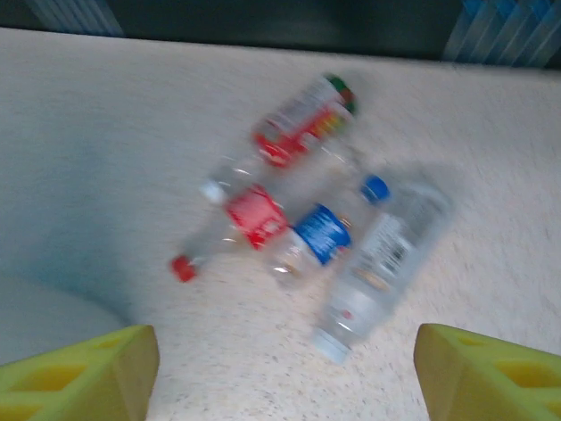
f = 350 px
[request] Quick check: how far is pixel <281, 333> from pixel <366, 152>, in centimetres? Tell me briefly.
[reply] About 24.3 cm apart.
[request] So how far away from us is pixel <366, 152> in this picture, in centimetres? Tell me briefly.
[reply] Close to 44.4 cm.
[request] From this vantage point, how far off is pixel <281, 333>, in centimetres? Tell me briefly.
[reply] About 37.6 cm.
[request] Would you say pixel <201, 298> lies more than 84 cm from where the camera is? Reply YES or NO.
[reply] NO.
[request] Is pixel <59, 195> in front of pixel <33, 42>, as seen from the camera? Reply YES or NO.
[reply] YES.
